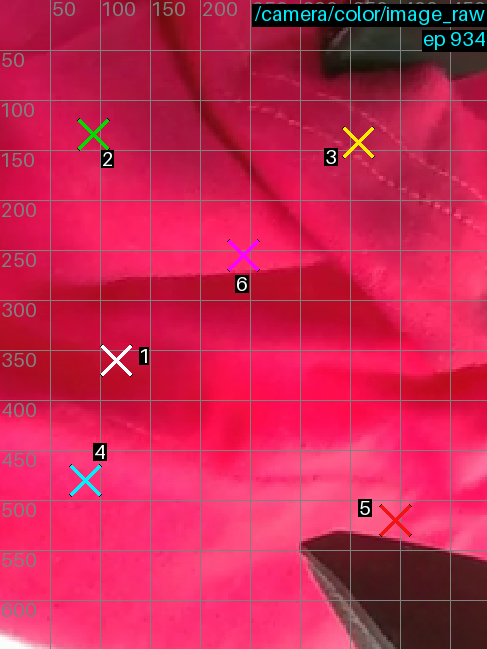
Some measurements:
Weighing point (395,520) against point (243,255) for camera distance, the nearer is point (243,255).
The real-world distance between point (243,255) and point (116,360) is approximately 31 mm.
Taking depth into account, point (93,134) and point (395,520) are 106 mm apart.
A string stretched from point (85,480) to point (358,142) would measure 78 mm.
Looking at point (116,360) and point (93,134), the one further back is point (116,360).
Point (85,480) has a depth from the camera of 148 mm.
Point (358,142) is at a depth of 127 mm.
